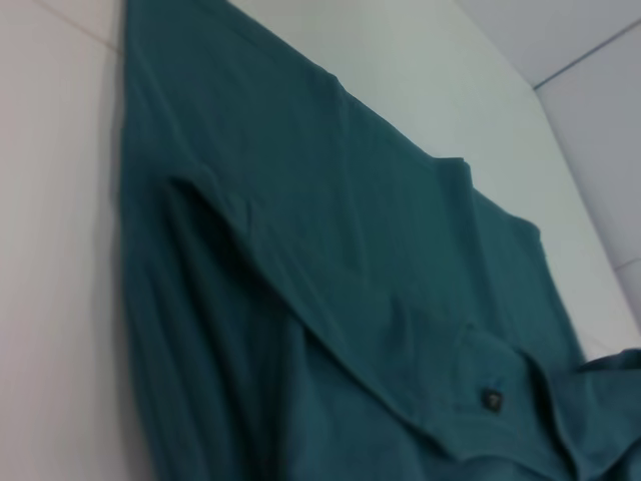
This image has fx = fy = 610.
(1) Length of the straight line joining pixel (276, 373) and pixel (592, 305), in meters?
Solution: I get 0.598 m.
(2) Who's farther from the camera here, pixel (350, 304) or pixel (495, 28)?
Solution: It's pixel (495, 28).
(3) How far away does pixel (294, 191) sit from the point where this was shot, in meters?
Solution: About 0.365 m from the camera.
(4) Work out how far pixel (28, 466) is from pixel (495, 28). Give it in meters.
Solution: Approximately 1.031 m.
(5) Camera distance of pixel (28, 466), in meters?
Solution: About 0.189 m.
